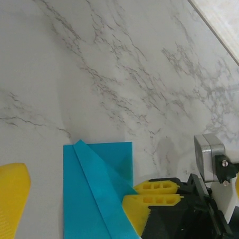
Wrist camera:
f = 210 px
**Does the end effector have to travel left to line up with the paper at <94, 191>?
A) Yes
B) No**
A

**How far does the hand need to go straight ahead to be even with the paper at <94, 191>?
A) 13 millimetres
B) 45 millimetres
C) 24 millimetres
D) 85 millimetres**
D

